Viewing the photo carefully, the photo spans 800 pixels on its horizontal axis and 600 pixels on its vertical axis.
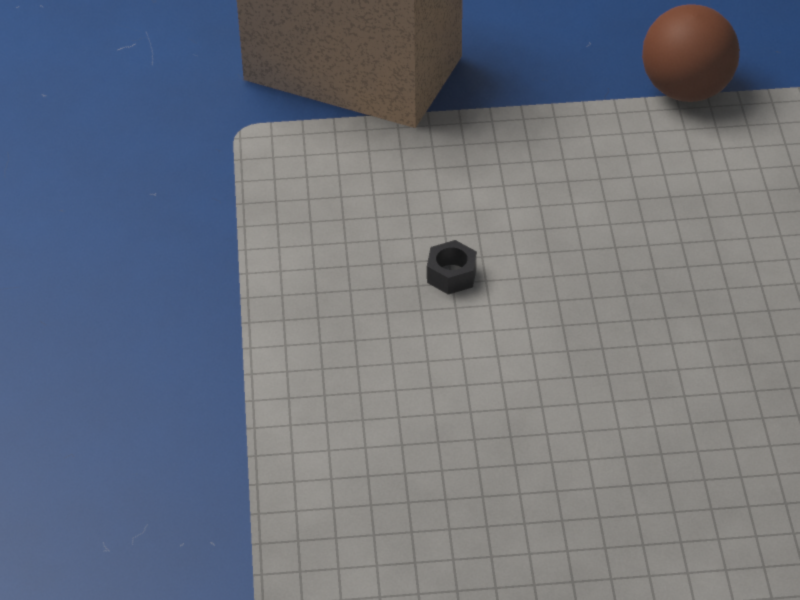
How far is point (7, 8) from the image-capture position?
99.5 cm

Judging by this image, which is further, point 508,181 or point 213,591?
point 508,181

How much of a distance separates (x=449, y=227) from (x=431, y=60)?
0.083m

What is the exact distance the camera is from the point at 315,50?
92.3 centimetres

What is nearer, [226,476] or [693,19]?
[226,476]

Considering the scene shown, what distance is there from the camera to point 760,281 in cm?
86.4

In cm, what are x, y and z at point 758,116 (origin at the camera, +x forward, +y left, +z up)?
(93.4, -15.9, 8.2)

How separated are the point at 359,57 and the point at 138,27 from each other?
0.127m

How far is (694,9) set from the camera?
0.920 meters

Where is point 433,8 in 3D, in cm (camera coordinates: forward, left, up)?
(90.6, -1.4, 12.6)

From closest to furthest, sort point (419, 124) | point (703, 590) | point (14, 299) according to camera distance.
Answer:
point (703, 590)
point (14, 299)
point (419, 124)

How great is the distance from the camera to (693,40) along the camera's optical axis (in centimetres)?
91.1

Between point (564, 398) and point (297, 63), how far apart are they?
0.213 metres

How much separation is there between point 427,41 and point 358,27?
31 mm

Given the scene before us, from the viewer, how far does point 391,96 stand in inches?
36.35

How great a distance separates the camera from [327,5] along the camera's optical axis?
0.902m

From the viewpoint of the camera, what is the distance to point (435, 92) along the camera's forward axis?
943mm
